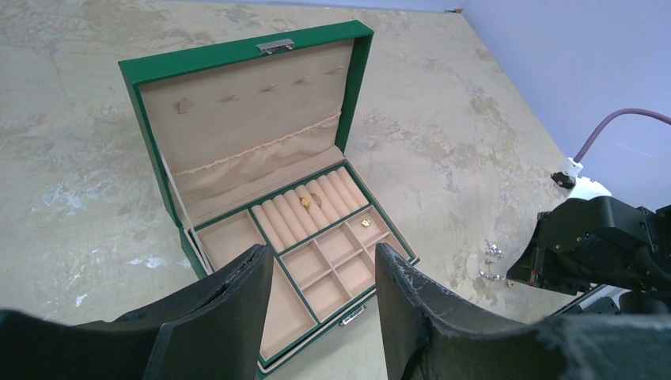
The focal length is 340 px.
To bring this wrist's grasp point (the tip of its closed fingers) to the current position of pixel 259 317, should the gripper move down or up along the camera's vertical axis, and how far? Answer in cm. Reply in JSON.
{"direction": "down", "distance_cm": 1.9}

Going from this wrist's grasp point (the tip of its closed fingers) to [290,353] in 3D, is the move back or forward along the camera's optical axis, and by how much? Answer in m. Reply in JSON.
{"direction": "forward", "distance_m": 0.179}

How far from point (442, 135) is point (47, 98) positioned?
1.976 ft

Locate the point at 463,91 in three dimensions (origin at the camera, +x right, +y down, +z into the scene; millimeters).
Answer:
(265, -220, 732)

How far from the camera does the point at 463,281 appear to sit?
50.6cm

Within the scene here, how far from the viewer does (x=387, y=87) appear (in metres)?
0.654

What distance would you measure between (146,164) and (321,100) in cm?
23.7

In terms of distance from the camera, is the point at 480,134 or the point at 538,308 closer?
the point at 538,308

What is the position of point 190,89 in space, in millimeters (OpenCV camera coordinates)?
(-119, -82, 267)

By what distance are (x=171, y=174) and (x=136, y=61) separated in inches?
4.24

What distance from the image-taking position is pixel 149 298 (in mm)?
360

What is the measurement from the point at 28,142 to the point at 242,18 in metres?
0.384

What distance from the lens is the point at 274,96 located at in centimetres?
33.3

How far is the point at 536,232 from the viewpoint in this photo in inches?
15.79

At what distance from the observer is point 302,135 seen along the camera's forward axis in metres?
0.403

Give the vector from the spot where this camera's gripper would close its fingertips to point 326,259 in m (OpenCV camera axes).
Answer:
(-0.008, 0.050, 0.240)

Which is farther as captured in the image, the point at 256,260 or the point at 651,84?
the point at 651,84

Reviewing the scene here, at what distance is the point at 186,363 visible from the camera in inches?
2.50

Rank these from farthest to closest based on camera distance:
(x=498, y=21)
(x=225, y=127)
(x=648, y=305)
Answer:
(x=498, y=21), (x=648, y=305), (x=225, y=127)

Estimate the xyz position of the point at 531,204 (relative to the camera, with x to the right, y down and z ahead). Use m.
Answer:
(0.359, 0.021, 0.635)

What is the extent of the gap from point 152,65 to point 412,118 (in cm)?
48.0

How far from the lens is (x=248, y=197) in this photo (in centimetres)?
38.9

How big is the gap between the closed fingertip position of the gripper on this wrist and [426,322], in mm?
85

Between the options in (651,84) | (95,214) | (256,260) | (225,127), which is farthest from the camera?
(651,84)

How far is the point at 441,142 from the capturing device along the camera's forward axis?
2.072 feet

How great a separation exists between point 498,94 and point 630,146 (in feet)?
0.886

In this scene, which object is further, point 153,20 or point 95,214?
point 153,20
